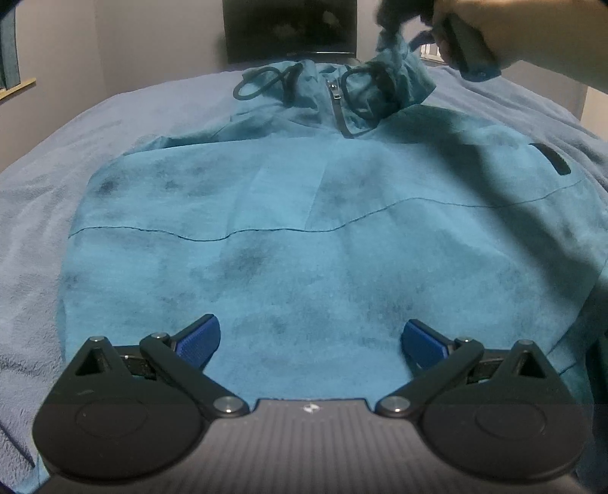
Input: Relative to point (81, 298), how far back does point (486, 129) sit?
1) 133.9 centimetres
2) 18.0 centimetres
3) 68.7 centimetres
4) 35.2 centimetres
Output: 2
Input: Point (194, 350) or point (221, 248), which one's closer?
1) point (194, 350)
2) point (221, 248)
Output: 1
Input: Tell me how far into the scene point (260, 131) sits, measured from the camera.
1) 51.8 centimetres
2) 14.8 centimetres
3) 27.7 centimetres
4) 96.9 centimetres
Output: 3
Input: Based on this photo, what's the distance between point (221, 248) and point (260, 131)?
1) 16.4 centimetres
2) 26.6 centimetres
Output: 1
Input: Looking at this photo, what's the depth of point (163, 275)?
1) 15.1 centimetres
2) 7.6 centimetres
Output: 1
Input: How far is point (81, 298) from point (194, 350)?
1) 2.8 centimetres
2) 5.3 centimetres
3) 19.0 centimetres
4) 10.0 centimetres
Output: 4
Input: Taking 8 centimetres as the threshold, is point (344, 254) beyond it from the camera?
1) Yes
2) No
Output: 1
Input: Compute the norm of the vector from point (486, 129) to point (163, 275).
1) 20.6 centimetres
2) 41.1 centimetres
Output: 2
